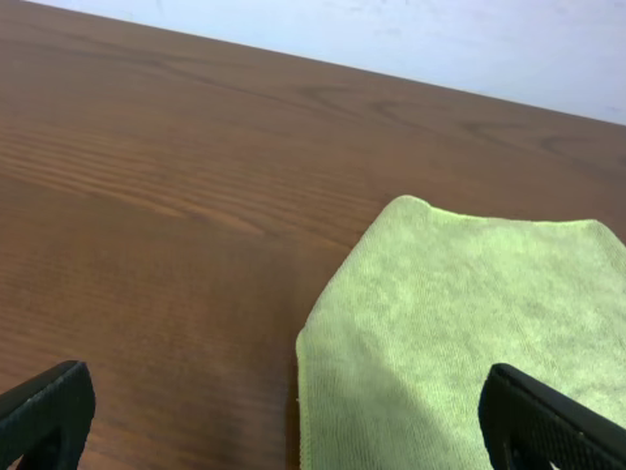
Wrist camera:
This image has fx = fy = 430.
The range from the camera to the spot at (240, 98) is 18.0in.
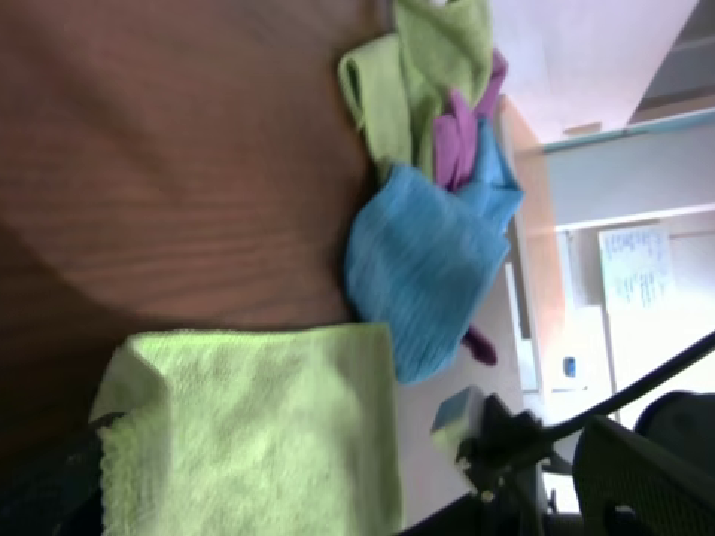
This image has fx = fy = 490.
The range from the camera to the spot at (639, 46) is 41.0in.
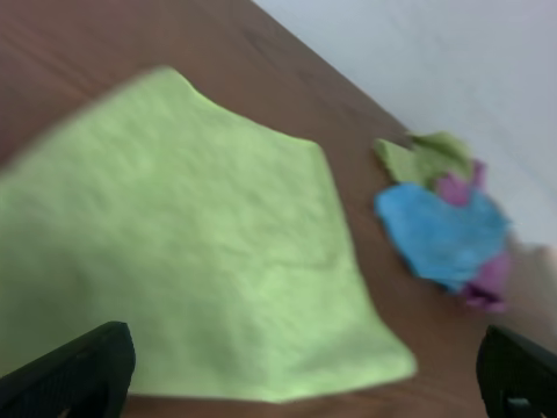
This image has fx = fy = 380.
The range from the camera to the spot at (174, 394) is 8.3in.
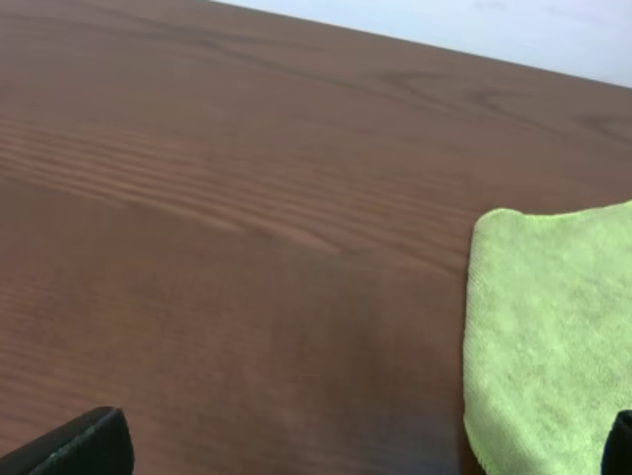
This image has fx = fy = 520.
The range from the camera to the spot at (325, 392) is 9.9in.
